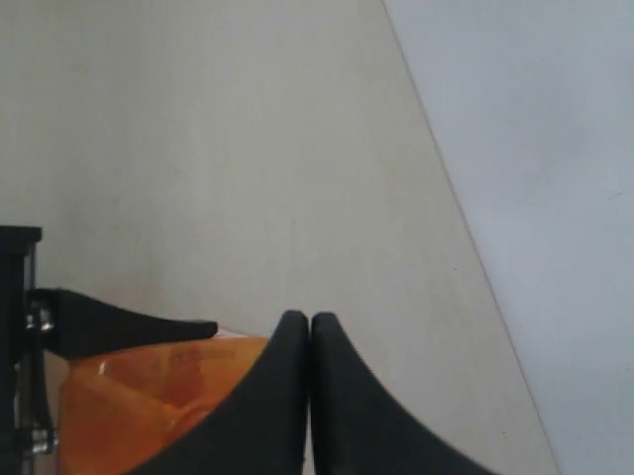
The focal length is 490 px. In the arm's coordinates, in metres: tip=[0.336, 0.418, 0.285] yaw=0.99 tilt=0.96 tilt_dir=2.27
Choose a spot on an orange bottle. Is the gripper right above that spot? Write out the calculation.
Orange bottle: at (158, 396)
Where the gripper would land: (161, 446)
Error right in the picture ≈ -0.027 m
Error up in the picture ≈ -0.001 m
Picture right, in the arm's axes = (cos(yaw), sin(yaw)) = (cos(0.99), sin(0.99)) = (0.549, 0.836)
Picture up, in the arm's axes = (-sin(yaw), cos(yaw)) = (-0.836, 0.549)
Move = error right · picture right + error up · picture up = -0.027 · (0.549, 0.836) + (-0.001) · (-0.836, 0.549) = (-0.014, -0.023) m
Target = tip + move = (0.336, 0.418) + (-0.014, -0.023) = (0.322, 0.395) m
Length of the move = √((-0.014)² + (-0.023)²) = 0.027 m
Lined up (within 0.02 m)? 0.027 ≥ 0.02, so no
